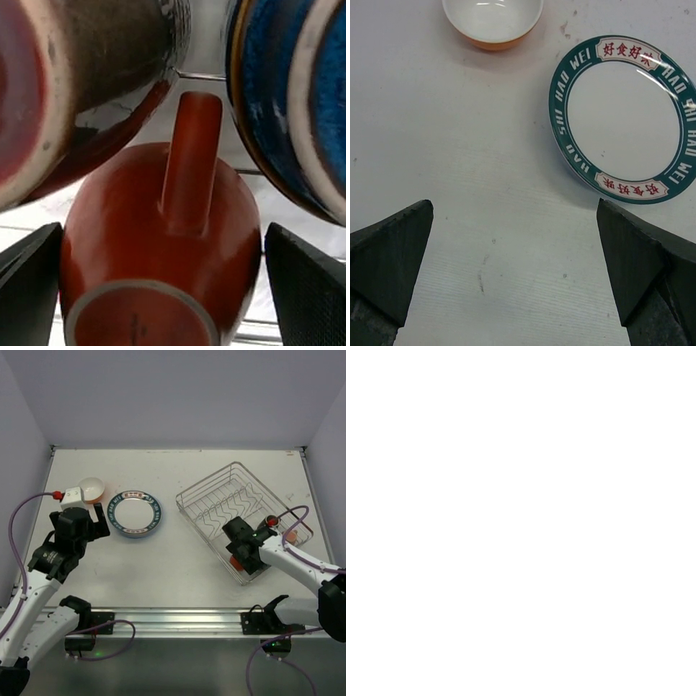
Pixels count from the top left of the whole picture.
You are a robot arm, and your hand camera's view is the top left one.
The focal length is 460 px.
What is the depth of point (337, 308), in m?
0.086
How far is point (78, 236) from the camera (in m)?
0.121
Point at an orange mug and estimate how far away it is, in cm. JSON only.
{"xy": [157, 288], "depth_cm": 10.3}
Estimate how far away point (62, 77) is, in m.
0.055
